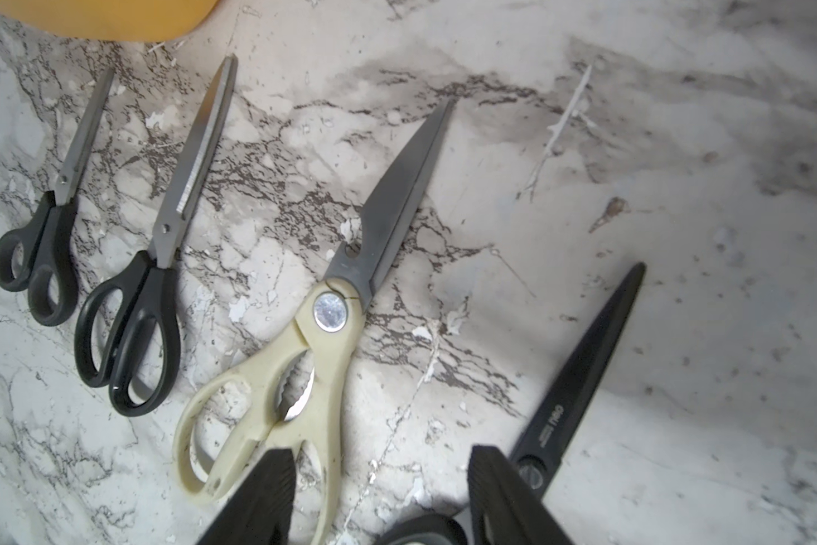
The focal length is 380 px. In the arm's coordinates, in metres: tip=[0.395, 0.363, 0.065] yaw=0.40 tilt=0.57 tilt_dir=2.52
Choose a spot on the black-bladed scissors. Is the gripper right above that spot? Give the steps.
Black-bladed scissors: at (444, 533)
Spot straight below the gripper: (413, 405)
Error right in the image ≈ 0.013 m
Error up in the image ≈ -0.039 m
Image right, in the arm's axes = (cos(yaw), sin(yaw)) = (cos(0.40), sin(0.40)) = (0.921, 0.389)
Image up, in the arm's axes = (-sin(yaw), cos(yaw)) = (-0.389, 0.921)
Move = error right × image right + error up × image up = 0.013 × (0.921, 0.389) + (-0.039) × (-0.389, 0.921) = (0.027, -0.031) m
Goal = tip + move = (0.395, 0.363) + (0.027, -0.031) = (0.422, 0.332) m
Length of the move = √(0.027² + (-0.031)²) = 0.041 m
Lined up (within 0.02 m)? 0.041 ≥ 0.02, so no
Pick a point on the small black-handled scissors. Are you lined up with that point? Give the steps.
Small black-handled scissors: at (42, 240)
Spot straight below the gripper: (413, 405)
Error right in the image ≈ -0.202 m
Error up in the image ≈ 0.062 m
Image right, in the arm's axes = (cos(yaw), sin(yaw)) = (cos(0.40), sin(0.40)) = (0.921, 0.389)
Image up, in the arm's axes = (-sin(yaw), cos(yaw)) = (-0.389, 0.921)
Move = error right × image right + error up × image up = -0.202 × (0.921, 0.389) + 0.062 × (-0.389, 0.921) = (-0.210, -0.021) m
Goal = tip + move = (0.395, 0.363) + (-0.210, -0.021) = (0.185, 0.342) m
Length of the move = √((-0.210)² + (-0.021)²) = 0.211 m
Lined up (within 0.02 m)? 0.211 ≥ 0.02, so no
